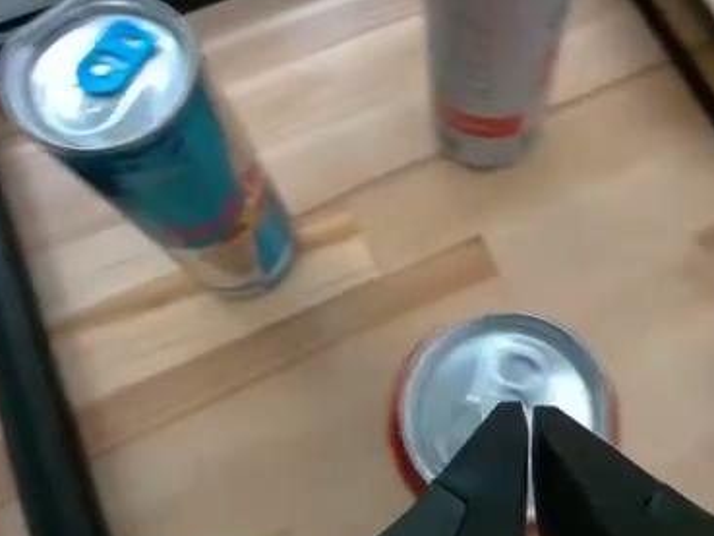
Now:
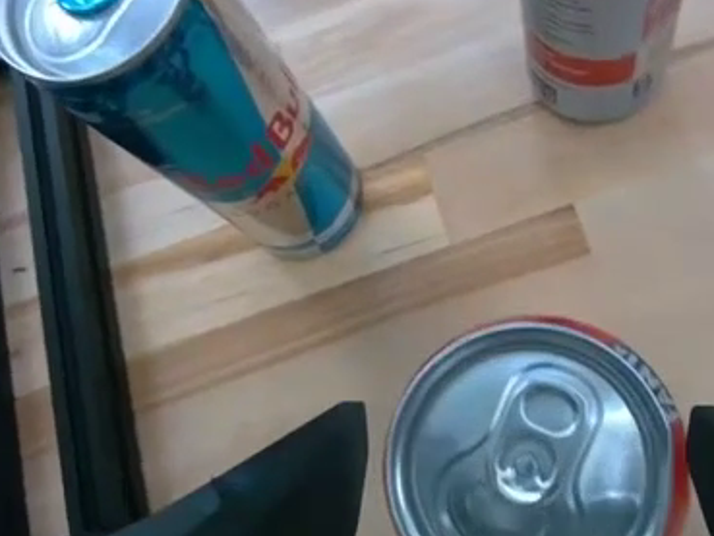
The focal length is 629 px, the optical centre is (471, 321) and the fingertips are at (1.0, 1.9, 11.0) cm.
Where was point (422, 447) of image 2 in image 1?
[429, 409]
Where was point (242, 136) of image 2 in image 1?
[217, 191]
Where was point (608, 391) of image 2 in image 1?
[555, 354]
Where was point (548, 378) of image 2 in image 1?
[513, 349]
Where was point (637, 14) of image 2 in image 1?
[525, 81]
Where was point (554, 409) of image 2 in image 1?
[520, 369]
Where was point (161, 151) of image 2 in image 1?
[153, 207]
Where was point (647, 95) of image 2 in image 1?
[530, 144]
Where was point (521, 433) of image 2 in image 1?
[499, 389]
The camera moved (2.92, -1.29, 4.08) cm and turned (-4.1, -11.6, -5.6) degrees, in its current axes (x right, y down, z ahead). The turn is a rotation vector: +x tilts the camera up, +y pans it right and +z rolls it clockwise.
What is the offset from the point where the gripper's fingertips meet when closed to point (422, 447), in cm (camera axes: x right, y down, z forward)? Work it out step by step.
In image 1: (429, 409)
Lens distortion: small
With the camera's turn undone = (429, 409) rotated by (4.1, 11.6, 5.6) degrees = (550, 366)
Disparity in x = 550 - 422 = 128 px
Pixels from centre = 550 - 471 = 79 px
Depth = (focal length * move right - pixels from centre * move ahead) / disparity = (629 * 2.92 - 79 * 4.08) / 128 = (1836.68 - 322.32) / 128 = 1514.36 / 128 = 11.8 cm
Right of the camera = (x - centre x) * depth / focal length = (422 - 471) * 11.8 / 629 = -0.9 cm
Down from the camera = (y - centre y) * depth / focal length = (447 - 321) * 11.8 / 629 = 2.4 cm
From the fingertips = (right, down, depth) - fingertips = (-0.9, 2.4, 11.8) - (1.0, 1.9, 11.0) = (-1.9, 0.5, 0.8) cm
If I closed now, would that point be between the fingertips? maybe
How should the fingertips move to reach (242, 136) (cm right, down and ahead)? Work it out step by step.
In image 1: (217, 191)
Lens distortion: small
With the camera's turn undone = (217, 191) rotated by (4.1, 11.6, 5.6) degrees = (368, 135)
Disparity in x = 368 - 242 = 126 px
Pixels from centre = 368 - 471 = -103 px
Depth = (focal length * move right - pixels from centre * move ahead) / disparity = (629 * 2.92 - (-103) * 4.08) / 126 = (1836.68 - (-420.24)) / 126 = 2256.92 / 126 = 17.9 cm
Right of the camera = (x - centre x) * depth / focal length = (242 - 471) * 17.9 / 629 = -6.5 cm
Down from the camera = (y - centre y) * depth / focal length = (136 - 321) * 17.9 / 629 = -5.3 cm
From the fingertips = (right, down, depth) - fingertips = (-6.5, -5.3, 17.9) - (1.0, 1.9, 11.0) = (-7.5, -7.2, 6.9) cm
If I closed now, would that point be between the fingertips? no
